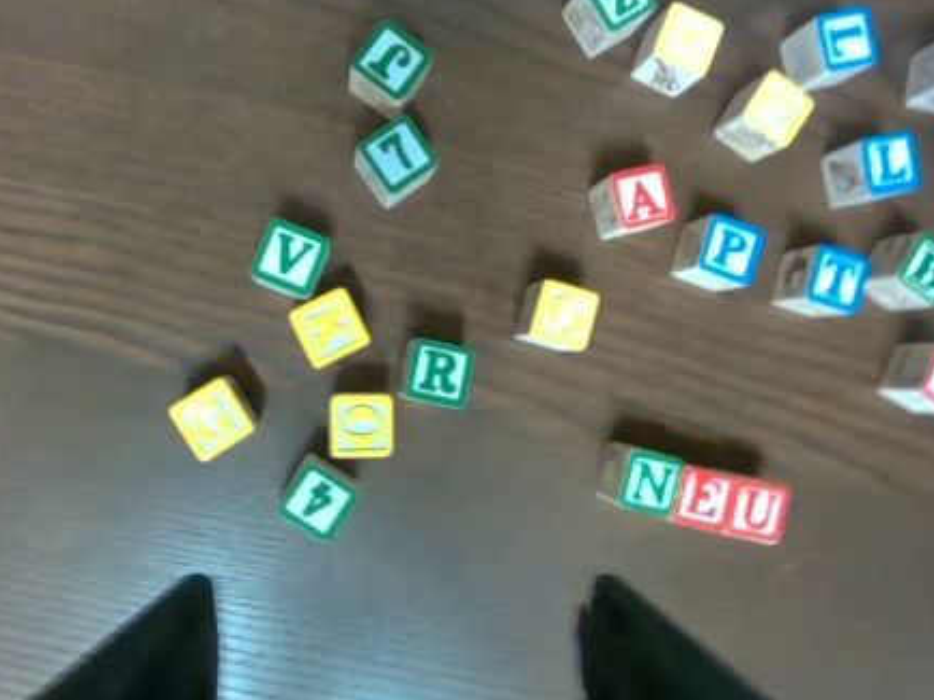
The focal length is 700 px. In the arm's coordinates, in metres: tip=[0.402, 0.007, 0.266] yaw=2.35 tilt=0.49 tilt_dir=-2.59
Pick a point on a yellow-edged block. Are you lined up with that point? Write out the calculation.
Yellow-edged block: pixel (358, 410)
Where the gripper would land: (330, 449)
Gap right in the picture: about 0.013 m
Gap up in the picture: about 0.018 m
Picture right, in the arm's axes = (cos(yaw), sin(yaw)) = (cos(2.35), sin(2.35)) = (-0.703, 0.711)
Picture up, in the arm's axes = (-sin(yaw), cos(yaw)) = (-0.711, -0.703)
Move = gap right * picture right + gap up * picture up = 0.013 * (-0.703, 0.711) + 0.018 * (-0.711, -0.703) = (-0.022, -0.003) m
New position = tip + move = (0.402, 0.007) + (-0.022, -0.003) = (0.380, 0.004) m
Length of the move = sqrt((-0.022)^2 + (-0.003)^2) = 0.022 m
Lined up (within 0.02 m)? 0.022 >= 0.02, so no
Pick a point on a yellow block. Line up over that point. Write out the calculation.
Yellow block: pixel (330, 330)
Where the gripper would land: (330, 449)
Gap right in the picture: about -0.001 m
Gap up in the picture: about 0.057 m
Picture right, in the arm's axes = (cos(yaw), sin(yaw)) = (cos(2.35), sin(2.35)) = (-0.703, 0.711)
Picture up, in the arm's axes = (-sin(yaw), cos(yaw)) = (-0.711, -0.703)
Move = gap right * picture right + gap up * picture up = -0.001 * (-0.703, 0.711) + 0.057 * (-0.711, -0.703) = (-0.040, -0.041) m
New position = tip + move = (0.402, 0.007) + (-0.040, -0.041) = (0.362, -0.034) m
Length of the move = sqrt((-0.040)^2 + (-0.041)^2) = 0.057 m
Lined up to begin with (within 0.02 m)? 0.057 >= 0.02, so no
